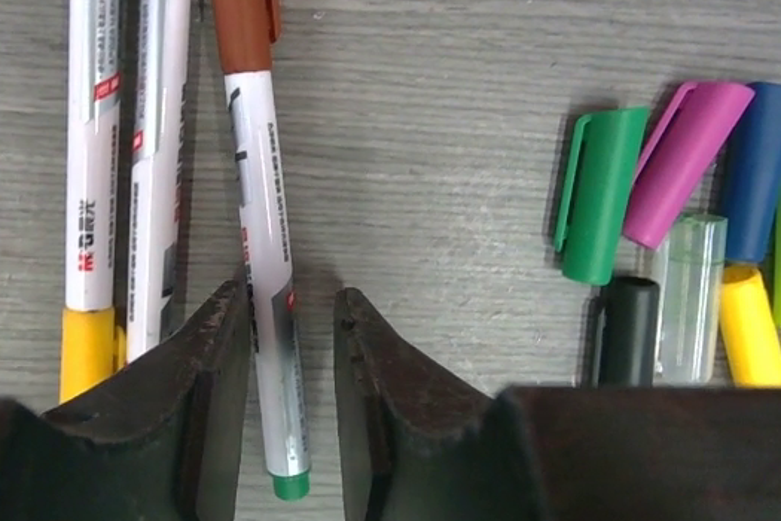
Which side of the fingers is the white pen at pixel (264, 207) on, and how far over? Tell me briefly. Something like 0.2 inches to the left.
